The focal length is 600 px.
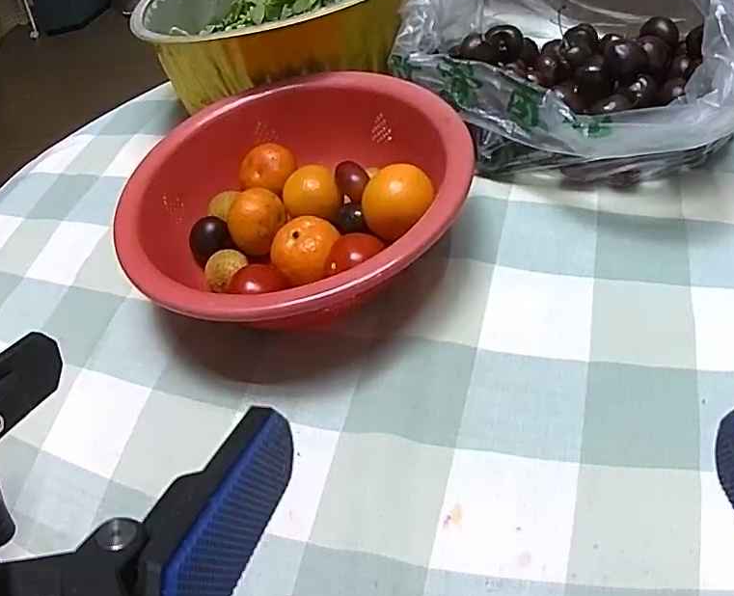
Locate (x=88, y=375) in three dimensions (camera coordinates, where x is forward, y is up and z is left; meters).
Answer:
(0.309, -0.045, 0.160)

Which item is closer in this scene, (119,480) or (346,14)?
(119,480)

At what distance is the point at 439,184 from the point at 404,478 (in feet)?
0.494

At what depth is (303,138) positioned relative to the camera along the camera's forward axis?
37.6cm

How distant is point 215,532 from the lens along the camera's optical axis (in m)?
0.088

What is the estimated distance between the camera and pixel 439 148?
0.307 m

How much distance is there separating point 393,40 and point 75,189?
27.7cm

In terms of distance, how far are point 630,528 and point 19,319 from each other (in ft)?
1.223

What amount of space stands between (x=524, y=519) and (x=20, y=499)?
253 mm

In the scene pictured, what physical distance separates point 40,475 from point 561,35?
1.554 ft

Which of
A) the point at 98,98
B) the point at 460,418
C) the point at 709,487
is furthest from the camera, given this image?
the point at 98,98

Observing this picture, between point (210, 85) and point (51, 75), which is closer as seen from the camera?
point (210, 85)

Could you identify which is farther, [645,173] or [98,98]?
[98,98]

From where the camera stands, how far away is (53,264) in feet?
1.243

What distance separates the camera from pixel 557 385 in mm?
257

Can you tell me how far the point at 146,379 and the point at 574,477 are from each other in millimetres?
219

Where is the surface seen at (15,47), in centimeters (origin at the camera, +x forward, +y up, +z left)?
(225.2, 108.6, 172.6)

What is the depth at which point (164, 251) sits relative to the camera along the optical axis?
0.314 metres

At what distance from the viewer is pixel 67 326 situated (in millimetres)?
337

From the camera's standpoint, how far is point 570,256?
305mm

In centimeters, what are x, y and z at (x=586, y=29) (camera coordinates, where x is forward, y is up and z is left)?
(39.5, 20.6, -16.1)

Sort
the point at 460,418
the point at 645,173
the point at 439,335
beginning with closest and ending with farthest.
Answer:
1. the point at 460,418
2. the point at 439,335
3. the point at 645,173

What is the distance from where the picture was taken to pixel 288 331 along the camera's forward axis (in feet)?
1.004
